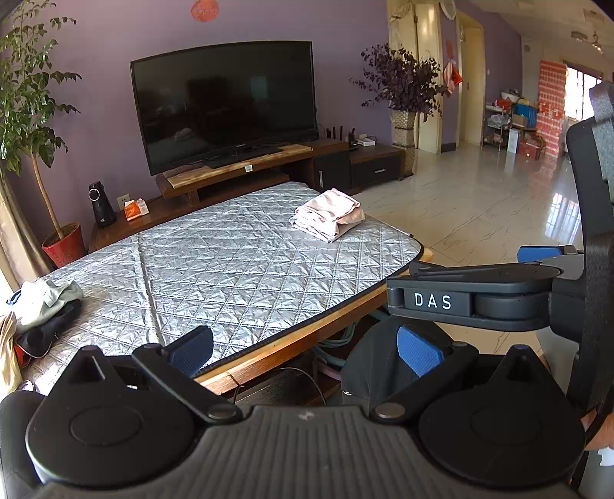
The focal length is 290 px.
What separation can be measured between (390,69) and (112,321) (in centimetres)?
238.5

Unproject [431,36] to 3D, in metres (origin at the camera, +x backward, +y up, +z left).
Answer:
(-2.345, 2.644, -1.495)

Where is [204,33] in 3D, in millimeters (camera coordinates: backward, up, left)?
(-1263, 1398, 622)

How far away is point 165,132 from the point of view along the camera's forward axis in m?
1.266

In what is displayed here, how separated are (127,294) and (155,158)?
39.42 inches

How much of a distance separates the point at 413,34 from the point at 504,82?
2.466m

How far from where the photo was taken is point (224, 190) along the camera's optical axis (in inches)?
58.65

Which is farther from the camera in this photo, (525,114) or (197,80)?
(525,114)

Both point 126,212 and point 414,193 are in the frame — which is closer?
point 126,212

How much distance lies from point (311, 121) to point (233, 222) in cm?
121.4

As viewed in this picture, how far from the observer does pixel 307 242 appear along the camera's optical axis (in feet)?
2.445

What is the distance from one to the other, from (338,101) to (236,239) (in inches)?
70.70

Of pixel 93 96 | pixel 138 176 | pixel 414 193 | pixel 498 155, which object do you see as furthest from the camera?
pixel 498 155

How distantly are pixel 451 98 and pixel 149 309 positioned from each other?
3853 millimetres

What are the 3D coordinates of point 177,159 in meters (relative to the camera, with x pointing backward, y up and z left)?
(-1.384, 0.551, 0.700)

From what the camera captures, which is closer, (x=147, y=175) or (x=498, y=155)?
(x=147, y=175)

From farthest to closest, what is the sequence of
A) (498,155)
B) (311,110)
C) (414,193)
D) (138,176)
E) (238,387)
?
(498,155), (414,193), (311,110), (138,176), (238,387)

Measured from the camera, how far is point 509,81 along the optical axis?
3421 millimetres

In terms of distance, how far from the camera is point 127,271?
2.290 ft

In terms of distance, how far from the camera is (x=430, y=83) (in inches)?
73.28

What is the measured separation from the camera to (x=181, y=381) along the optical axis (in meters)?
0.069

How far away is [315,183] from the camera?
1782 mm

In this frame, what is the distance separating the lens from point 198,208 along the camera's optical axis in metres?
1.391
